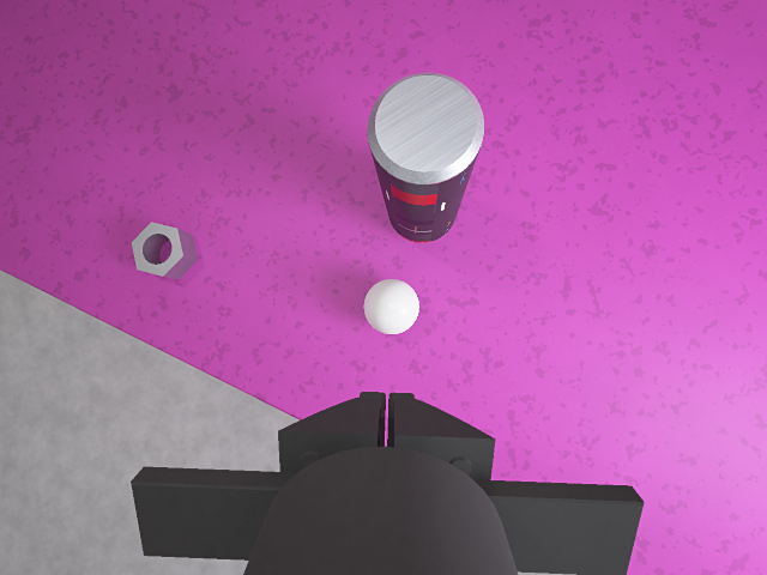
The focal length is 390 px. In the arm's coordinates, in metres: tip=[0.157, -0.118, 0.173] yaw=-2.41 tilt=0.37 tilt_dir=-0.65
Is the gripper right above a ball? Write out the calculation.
Ball: pixel (391, 307)
Where the gripper would land: (403, 367)
Offset right in the image ≈ -0.007 m
Offset up in the image ≈ 0.043 m
Image right, in the arm's axes = (cos(yaw), sin(yaw)) = (cos(-2.41), sin(-2.41)) = (-0.744, -0.668)
Image up, in the arm's axes = (-sin(yaw), cos(yaw)) = (0.668, -0.744)
Move = offset right × image right + offset up × image up = -0.007 × (-0.744, -0.668) + 0.043 × (0.668, -0.744) = (0.034, -0.027) m
New position = tip + move = (0.157, -0.118) + (0.034, -0.027) = (0.191, -0.145) m
Distance to move = √(0.034² + (-0.027)²) = 0.043 m
Lined up (within 0.02 m)? 0.043 ≥ 0.02, so no
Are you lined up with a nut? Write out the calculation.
Nut: pixel (153, 246)
Where the gripper would land: (403, 367)
Offset right in the image ≈ -0.202 m
Offset up in the image ≈ 0.088 m
Image right, in the arm's axes = (cos(yaw), sin(yaw)) = (cos(-2.41), sin(-2.41)) = (-0.744, -0.668)
Image up, in the arm's axes = (-sin(yaw), cos(yaw)) = (0.668, -0.744)
Move = offset right × image right + offset up × image up = -0.202 × (-0.744, -0.668) + 0.088 × (0.668, -0.744) = (0.209, 0.069) m
New position = tip + move = (0.157, -0.118) + (0.209, 0.069) = (0.366, -0.049) m
Distance to move = √(0.209² + 0.069²) = 0.220 m
Lined up (within 0.02 m)? 0.220 ≥ 0.02, so no
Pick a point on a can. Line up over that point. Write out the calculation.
Can: pixel (424, 151)
Where the gripper would land: (403, 367)
Offset right in the image ≈ 0.012 m
Offset up in the image ≈ 0.108 m
Image right, in the arm's axes = (cos(yaw), sin(yaw)) = (cos(-2.41), sin(-2.41)) = (-0.744, -0.668)
Image up, in the arm's axes = (-sin(yaw), cos(yaw)) = (0.668, -0.744)
Move = offset right × image right + offset up × image up = 0.012 × (-0.744, -0.668) + 0.108 × (0.668, -0.744) = (0.063, -0.088) m
New position = tip + move = (0.157, -0.118) + (0.063, -0.088) = (0.220, -0.206) m
Distance to move = √(0.063² + (-0.088)²) = 0.108 m
Lined up to begin with (within 0.02 m)? 0.108 ≥ 0.02, so no
